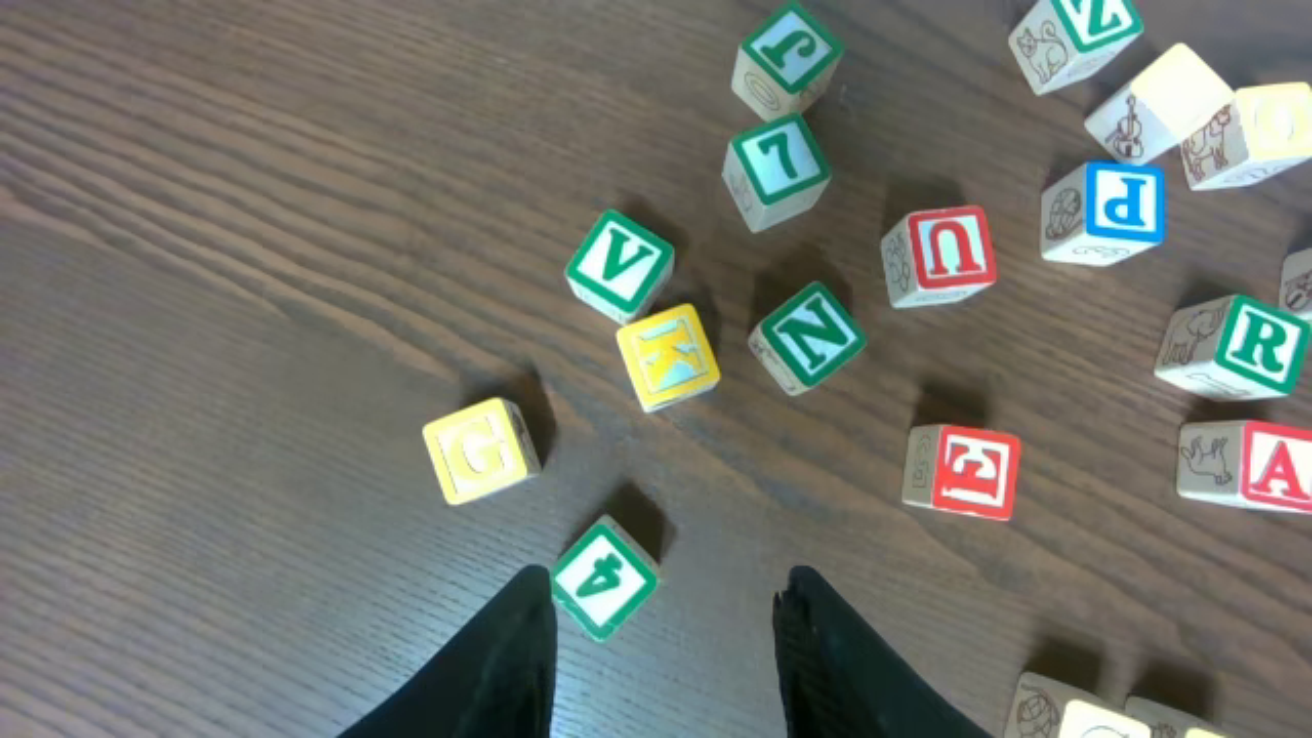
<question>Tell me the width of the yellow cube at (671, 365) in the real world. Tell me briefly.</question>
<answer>The yellow cube at (671, 365): about 3.0 centimeters.</answer>
